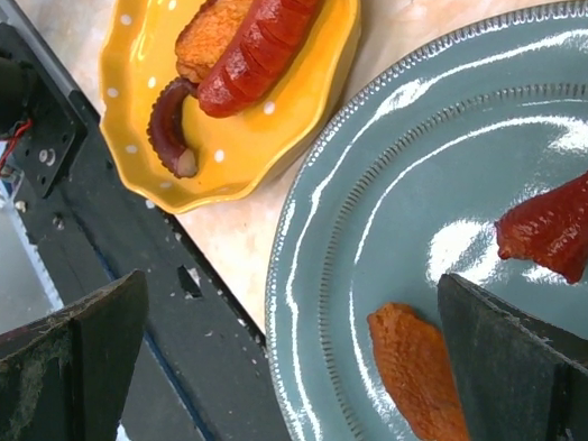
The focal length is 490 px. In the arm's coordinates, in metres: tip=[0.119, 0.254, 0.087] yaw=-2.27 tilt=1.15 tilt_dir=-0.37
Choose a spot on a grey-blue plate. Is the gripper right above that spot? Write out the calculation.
Grey-blue plate: pixel (501, 110)
Where the gripper would land: (389, 289)
Error right in the picture: about 0.051 m
Error up in the picture: about 0.067 m
Picture right, in the arm's axes = (cos(yaw), sin(yaw)) = (cos(-2.27), sin(-2.27)) = (-0.644, -0.765)
Picture up, in the arm's axes = (-sin(yaw), cos(yaw)) = (0.765, -0.644)
Move = error right * picture right + error up * picture up = 0.051 * (-0.644, -0.765) + 0.067 * (0.765, -0.644) = (0.018, -0.082) m
New position = tip + move = (0.119, 0.254) + (0.018, -0.082) = (0.137, 0.172) m
Distance to move = sqrt(0.018^2 + (-0.082)^2) = 0.084 m
Lined up (within 0.02 m)? 0.084 >= 0.02, so no
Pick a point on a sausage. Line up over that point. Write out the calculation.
Sausage: pixel (269, 39)
Where the gripper would land: (389, 289)
Error right in the picture: about -0.045 m
Error up in the picture: about 0.116 m
Picture right, in the arm's axes = (cos(yaw), sin(yaw)) = (cos(-2.27), sin(-2.27)) = (-0.644, -0.765)
Picture up, in the arm's axes = (-sin(yaw), cos(yaw)) = (0.765, -0.644)
Move = error right * picture right + error up * picture up = -0.045 * (-0.644, -0.765) + 0.116 * (0.765, -0.644) = (0.118, -0.040) m
New position = tip + move = (0.119, 0.254) + (0.118, -0.040) = (0.237, 0.214) m
Distance to move = sqrt(0.118^2 + (-0.040)^2) = 0.125 m
Lined up already (within 0.02 m)? 0.125 >= 0.02, so no
